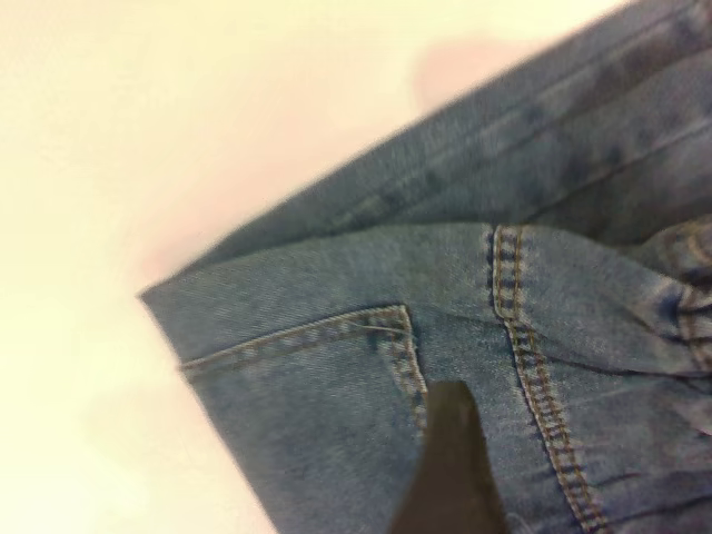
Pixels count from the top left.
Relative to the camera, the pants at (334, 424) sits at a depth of 10.9 inches.
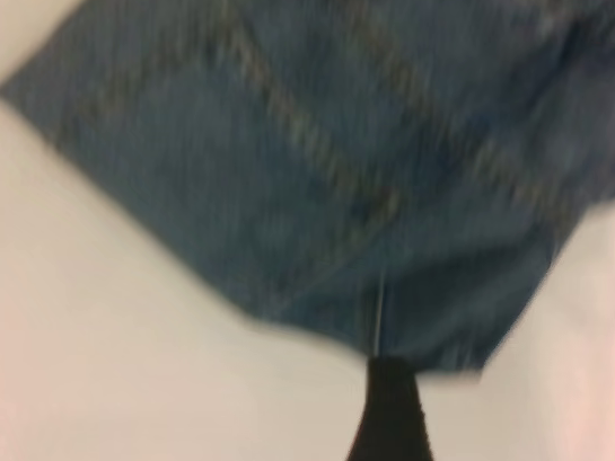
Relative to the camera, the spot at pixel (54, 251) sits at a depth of 13.3 inches.
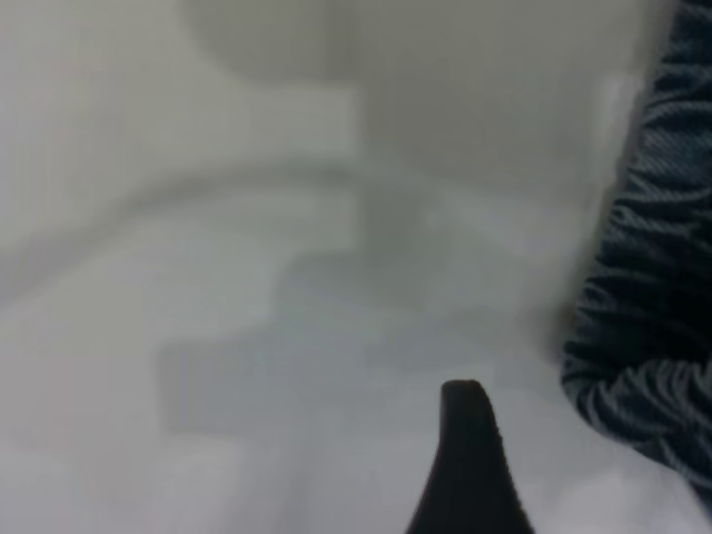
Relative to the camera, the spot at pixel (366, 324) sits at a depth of 6.1 inches.
